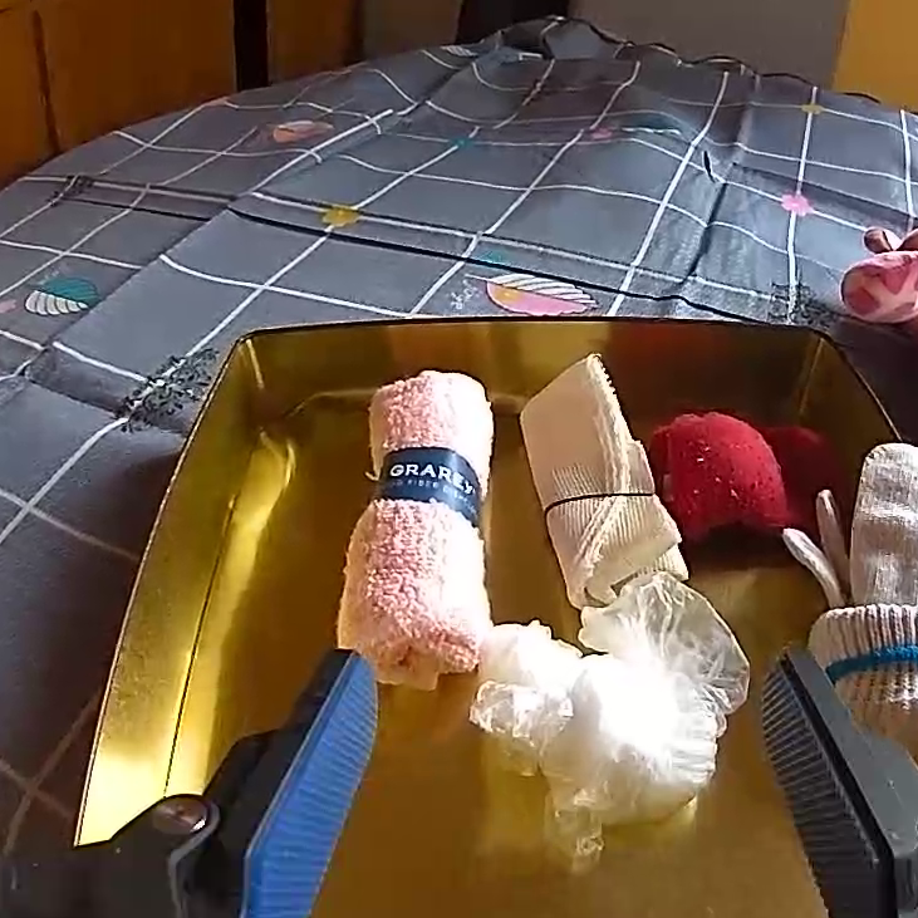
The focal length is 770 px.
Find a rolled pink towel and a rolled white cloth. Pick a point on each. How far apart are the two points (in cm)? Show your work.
Rolled pink towel: at (423, 539), depth ≈ 25.0 cm
Rolled white cloth: at (593, 476), depth ≈ 30.0 cm
Gap across the image ≈ 6.0 cm
Depth gap = 30.0 − 25.0 = 5.0 cm
Straight-line distance = √(gap across the image² + depth gap²) = √(6.0² + 5.0²) = 7.8 cm
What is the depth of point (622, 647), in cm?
23.3
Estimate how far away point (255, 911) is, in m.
0.067
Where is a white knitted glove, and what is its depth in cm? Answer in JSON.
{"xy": [894, 589], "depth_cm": 24.1}
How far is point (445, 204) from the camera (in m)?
0.549
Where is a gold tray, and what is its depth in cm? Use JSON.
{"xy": [197, 539], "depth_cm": 26.8}
